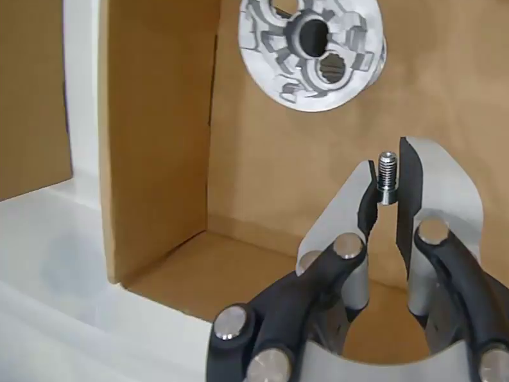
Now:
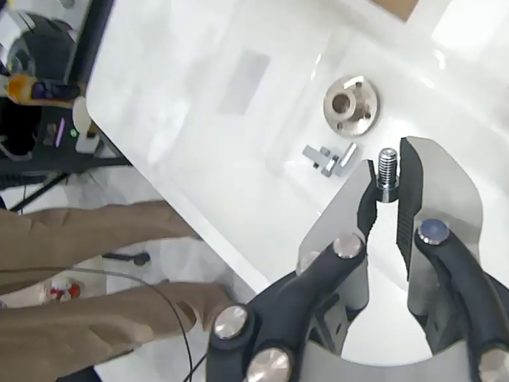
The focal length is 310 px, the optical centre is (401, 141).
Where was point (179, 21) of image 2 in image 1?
out of view
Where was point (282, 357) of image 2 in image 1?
on the gripper
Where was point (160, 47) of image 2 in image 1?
out of view
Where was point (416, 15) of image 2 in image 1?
[77, 154]
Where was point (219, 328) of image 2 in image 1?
on the gripper
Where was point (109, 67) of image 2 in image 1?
out of view
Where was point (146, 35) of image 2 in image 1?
out of view
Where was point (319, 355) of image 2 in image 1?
on the gripper
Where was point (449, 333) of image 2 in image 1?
on the gripper
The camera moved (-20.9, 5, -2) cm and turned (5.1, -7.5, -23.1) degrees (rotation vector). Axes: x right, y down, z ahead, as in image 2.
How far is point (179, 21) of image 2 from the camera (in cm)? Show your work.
In image 1: out of view, so can't triangulate
Estimated depth ≈ 36.6 cm
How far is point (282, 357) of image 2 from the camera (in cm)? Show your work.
In image 1: it moves with the camera, so can't triangulate
Estimated depth ≈ 5.8 cm
